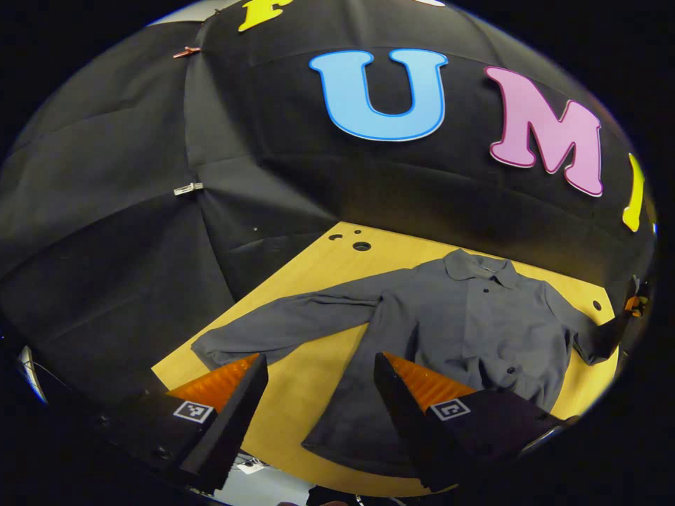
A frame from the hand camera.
Give me the range from the camera to the yellow wooden bench at (305, 393).
A. 10.8 inches
B. 5.6 inches
A.

the camera and the surface at (248, 156) more than 64 inches apart?
A. No
B. Yes
A.

The surface at (292, 341) or the surface at (168, 341): which one is farther away from the camera?
A. the surface at (168, 341)
B. the surface at (292, 341)
A.

Can you see whether the surface at (403, 328) or the surface at (280, 139) is farther from the camera?
A. the surface at (403, 328)
B. the surface at (280, 139)
B.

Which of the surface at (339, 245) and the collar at (460, 268) is at the front, depth-wise?
A. the collar at (460, 268)
B. the surface at (339, 245)
A.

